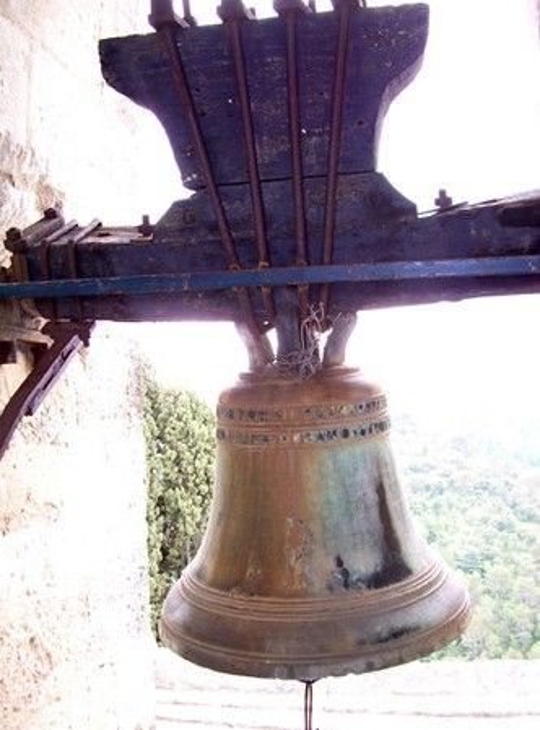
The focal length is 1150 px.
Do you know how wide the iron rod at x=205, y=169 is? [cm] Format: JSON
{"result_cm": 2.2}
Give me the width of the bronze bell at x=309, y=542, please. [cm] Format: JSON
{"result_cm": 67.2}
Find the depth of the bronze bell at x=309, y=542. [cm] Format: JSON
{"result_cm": 257.8}
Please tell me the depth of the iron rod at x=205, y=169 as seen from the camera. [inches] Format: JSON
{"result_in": 100.4}
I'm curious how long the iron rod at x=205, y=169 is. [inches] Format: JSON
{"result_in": 27.8}
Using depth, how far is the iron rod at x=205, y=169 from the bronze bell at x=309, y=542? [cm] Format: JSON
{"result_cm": 85.9}
